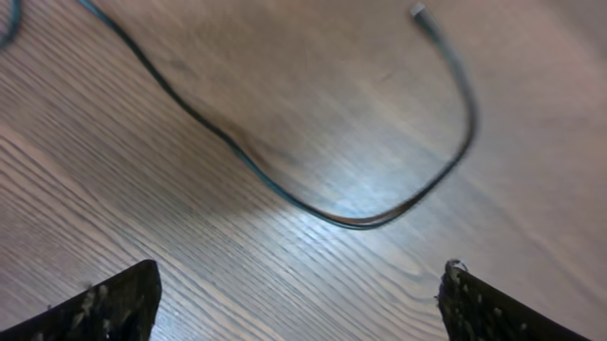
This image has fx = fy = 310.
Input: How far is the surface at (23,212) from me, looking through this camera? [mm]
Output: 236 mm
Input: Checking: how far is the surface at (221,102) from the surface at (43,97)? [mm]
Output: 134 mm
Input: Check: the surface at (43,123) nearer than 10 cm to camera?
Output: Nope
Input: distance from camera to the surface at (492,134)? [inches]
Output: 11.0 in
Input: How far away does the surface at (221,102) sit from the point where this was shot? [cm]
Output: 24.9 cm
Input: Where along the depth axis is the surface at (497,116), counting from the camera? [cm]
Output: 27.9 cm
